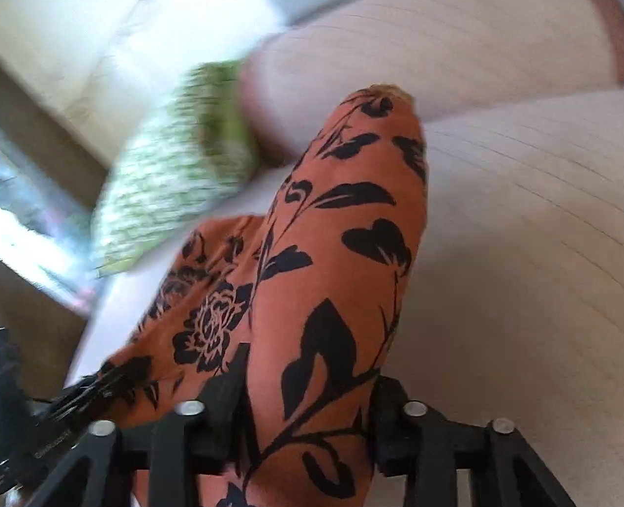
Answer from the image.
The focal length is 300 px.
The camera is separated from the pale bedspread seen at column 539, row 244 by 18.0 cm.
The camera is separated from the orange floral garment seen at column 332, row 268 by 9.2 cm.
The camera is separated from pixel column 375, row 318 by 9.0 cm.
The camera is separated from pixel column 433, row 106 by 38.9 cm.
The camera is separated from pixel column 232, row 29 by 63.5 cm.
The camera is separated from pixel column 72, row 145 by 89.8 cm.
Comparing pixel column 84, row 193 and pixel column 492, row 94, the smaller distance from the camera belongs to pixel column 492, row 94.
